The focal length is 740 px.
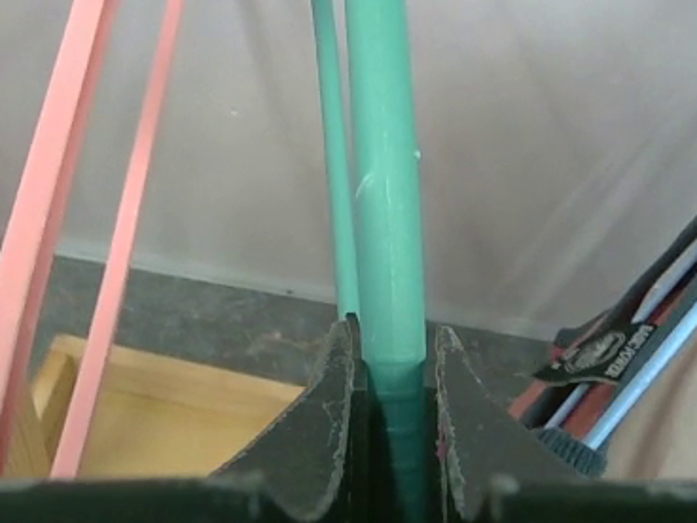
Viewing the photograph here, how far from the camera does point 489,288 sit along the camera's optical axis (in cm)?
69.1

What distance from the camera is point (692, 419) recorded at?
38.6cm

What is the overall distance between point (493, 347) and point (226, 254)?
269 millimetres

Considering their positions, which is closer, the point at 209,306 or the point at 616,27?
the point at 616,27

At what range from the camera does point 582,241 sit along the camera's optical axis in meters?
0.629

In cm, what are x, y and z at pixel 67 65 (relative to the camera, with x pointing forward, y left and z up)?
(16.8, 6.2, 4.4)

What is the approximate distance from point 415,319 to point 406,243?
12mm

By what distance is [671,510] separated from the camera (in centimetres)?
3.3

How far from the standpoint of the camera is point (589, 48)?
476mm

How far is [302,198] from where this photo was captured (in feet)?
2.023

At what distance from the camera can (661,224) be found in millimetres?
603

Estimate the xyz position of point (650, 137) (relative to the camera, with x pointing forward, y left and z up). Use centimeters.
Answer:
(53.0, -22.5, 9.2)

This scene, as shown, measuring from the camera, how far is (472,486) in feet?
0.237

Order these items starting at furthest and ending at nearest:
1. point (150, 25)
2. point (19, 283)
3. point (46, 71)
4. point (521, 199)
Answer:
1. point (521, 199)
2. point (46, 71)
3. point (150, 25)
4. point (19, 283)

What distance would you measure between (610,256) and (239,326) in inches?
13.26

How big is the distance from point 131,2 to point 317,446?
0.462m

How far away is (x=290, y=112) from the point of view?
546 millimetres

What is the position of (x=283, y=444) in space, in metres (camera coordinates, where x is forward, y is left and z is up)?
(0.089, 0.008, -0.022)

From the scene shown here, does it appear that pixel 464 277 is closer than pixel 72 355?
No

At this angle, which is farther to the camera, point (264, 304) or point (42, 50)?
point (264, 304)

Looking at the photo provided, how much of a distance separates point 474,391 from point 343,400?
19 mm

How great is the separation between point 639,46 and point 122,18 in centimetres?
34.3

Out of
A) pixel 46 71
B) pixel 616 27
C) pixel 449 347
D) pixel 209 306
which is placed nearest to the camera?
pixel 449 347
